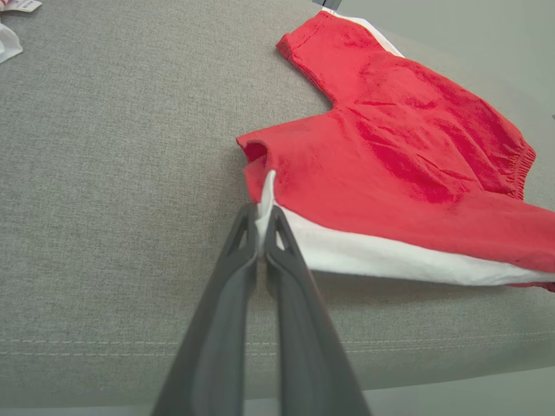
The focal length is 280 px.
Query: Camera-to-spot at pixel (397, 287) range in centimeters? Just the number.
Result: 23.5
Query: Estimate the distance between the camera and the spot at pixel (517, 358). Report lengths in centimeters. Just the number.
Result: 28.1
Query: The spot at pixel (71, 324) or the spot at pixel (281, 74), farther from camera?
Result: spot at pixel (281, 74)
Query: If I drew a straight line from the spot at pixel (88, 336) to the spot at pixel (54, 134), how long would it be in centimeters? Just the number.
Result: 13.1
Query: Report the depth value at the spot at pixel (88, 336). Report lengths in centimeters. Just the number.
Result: 14.8
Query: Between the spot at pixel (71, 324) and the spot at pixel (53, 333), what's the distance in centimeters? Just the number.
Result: 1.0
